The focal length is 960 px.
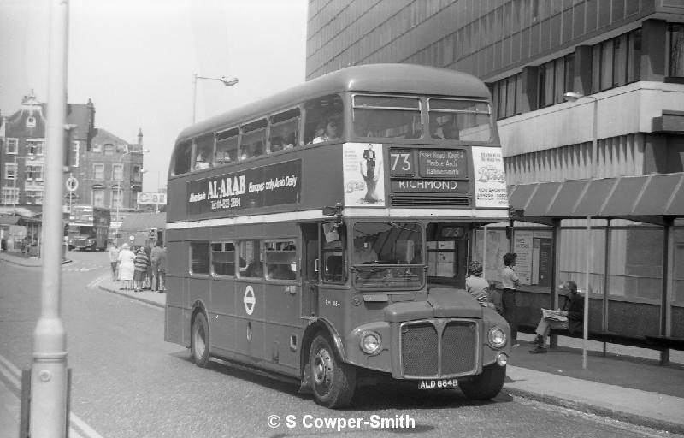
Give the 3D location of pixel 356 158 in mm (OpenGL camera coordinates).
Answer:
(173, 697, -11117)

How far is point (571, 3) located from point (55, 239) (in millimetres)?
28477

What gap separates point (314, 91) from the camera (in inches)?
476

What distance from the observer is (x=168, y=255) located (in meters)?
17.6

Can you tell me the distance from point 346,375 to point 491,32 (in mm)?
29515

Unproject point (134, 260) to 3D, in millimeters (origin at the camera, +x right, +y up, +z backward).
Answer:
(-8307, -1661, -38500)

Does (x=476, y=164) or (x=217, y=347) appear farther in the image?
(x=217, y=347)

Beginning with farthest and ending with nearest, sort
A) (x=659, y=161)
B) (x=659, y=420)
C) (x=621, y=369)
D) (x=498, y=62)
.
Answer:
1. (x=498, y=62)
2. (x=659, y=161)
3. (x=621, y=369)
4. (x=659, y=420)

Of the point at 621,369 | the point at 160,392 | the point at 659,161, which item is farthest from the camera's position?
the point at 659,161

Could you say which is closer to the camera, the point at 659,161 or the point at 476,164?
the point at 476,164

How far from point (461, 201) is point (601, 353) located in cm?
717

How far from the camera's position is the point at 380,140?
36.9ft

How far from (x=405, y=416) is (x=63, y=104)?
5.78m

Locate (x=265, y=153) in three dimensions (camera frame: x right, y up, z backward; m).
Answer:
(-1.07, 0.91, -13.39)

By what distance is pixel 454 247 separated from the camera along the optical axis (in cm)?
1238

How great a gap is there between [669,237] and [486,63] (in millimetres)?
24619

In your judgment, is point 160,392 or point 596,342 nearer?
point 160,392

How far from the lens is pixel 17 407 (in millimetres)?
11078

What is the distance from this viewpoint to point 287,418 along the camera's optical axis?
10453mm

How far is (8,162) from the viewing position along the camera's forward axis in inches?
1119

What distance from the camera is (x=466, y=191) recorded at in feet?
38.4

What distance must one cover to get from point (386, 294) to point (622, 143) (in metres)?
20.3

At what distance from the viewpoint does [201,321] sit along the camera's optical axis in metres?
15.9
